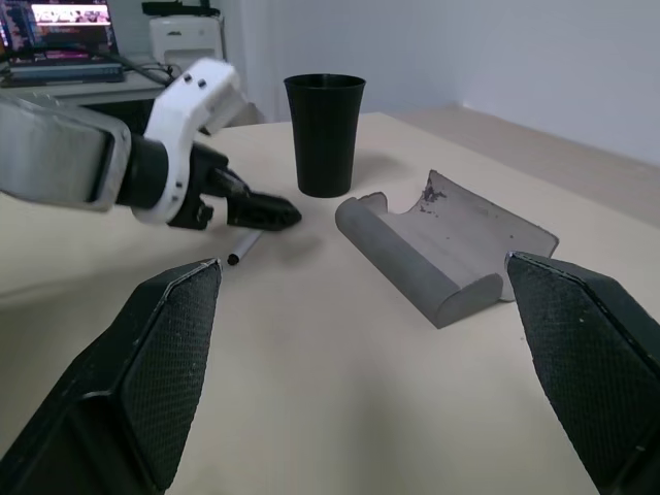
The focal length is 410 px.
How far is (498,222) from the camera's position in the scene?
0.351 meters

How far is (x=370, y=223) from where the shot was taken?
13.27 inches

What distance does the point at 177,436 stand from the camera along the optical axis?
0.072 meters

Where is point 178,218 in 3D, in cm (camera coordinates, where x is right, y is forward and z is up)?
(-10.4, 28.6, 2.0)

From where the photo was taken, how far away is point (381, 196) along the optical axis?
0.389m

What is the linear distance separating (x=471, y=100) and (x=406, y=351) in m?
0.690

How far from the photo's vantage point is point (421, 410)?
209 mm

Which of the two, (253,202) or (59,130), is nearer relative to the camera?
(59,130)

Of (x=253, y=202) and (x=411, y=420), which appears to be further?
(x=253, y=202)

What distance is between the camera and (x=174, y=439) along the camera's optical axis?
0.230 feet

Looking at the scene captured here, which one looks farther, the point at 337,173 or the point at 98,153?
the point at 337,173

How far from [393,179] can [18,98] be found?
1.197ft

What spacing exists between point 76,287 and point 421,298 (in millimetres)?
253

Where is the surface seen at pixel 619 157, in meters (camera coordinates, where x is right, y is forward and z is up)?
(0.418, 0.579, 0.128)

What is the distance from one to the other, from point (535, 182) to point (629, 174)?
13.8 centimetres

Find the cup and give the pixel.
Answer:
(325, 135)

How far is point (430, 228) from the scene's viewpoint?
0.379 meters

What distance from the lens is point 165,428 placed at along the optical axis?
6.7 cm
